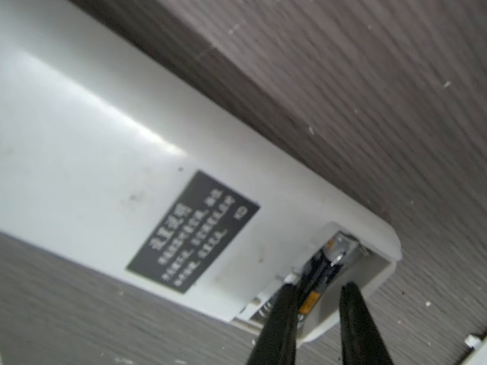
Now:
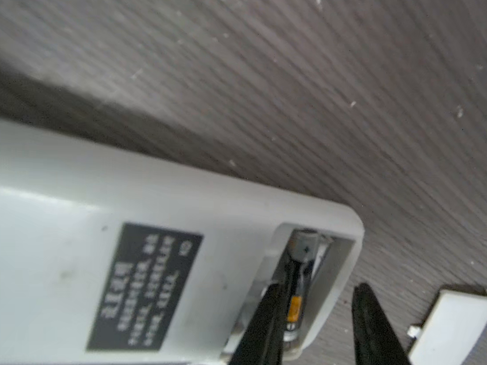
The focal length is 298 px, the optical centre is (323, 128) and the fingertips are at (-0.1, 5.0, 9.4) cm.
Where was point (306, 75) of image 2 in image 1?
[401, 46]
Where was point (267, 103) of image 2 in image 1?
[354, 72]
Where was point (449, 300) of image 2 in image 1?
out of view
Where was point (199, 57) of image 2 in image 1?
[294, 16]
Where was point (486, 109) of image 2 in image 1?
out of view
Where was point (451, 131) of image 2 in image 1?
out of view
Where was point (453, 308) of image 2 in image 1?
out of view
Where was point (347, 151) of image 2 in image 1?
[431, 136]
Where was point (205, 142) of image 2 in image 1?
[288, 105]
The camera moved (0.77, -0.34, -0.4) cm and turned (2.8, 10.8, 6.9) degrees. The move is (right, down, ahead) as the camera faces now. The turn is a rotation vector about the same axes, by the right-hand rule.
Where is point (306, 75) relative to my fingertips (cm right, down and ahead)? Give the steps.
In image 1: (401, 46)
Lens distortion: small
With the camera's turn undone = (401, 46) rotated by (-2.8, -10.8, -6.9) degrees = (334, 58)
Parallax in x = 334 - 306 = 28 px
Pixels from centre = 334 - 323 = 11 px
Depth = (focal length × move right - pixels from centre × move ahead) / parallax = (298 × 0.77 - 11 × (-0.4)) / 28 = (229.46 - (-4.4)) / 28 = 233.86 / 28 = 8.4 cm
Right of the camera = (x - centre x) × depth / focal length = (306 - 323) × 8.4 / 298 = -0.5 cm
Down from the camera = (y - centre y) × depth / focal length = (75 - 128) × 8.4 / 298 = -1.5 cm
Offset = (right, down, depth) - fingertips = (-0.5, -1.5, 8.4) - (-0.1, 5.0, 9.4) = (-0.4, -6.5, -1.0) cm
Between the fingers? no
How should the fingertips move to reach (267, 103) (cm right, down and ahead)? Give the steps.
In image 1: (354, 72)
Lens distortion: small
With the camera's turn undone = (354, 72) rotated by (-2.8, -10.8, -6.9) degrees = (292, 87)
Parallax in x = 292 - 267 = 25 px
Pixels from centre = 292 - 323 = -31 px
Depth = (focal length × move right - pixels from centre × move ahead) / parallax = (298 × 0.77 - (-31) × (-0.4)) / 25 = (229.46 - 12.4) / 25 = 217.06 / 25 = 8.7 cm
Right of the camera = (x - centre x) × depth / focal length = (267 - 323) × 8.7 / 298 = -1.6 cm
Down from the camera = (y - centre y) × depth / focal length = (103 - 128) × 8.7 / 298 = -0.7 cm
Offset = (right, down, depth) - fingertips = (-1.6, -0.7, 8.7) - (-0.1, 5.0, 9.4) = (-1.5, -5.7, -0.7) cm
Between the fingers? no
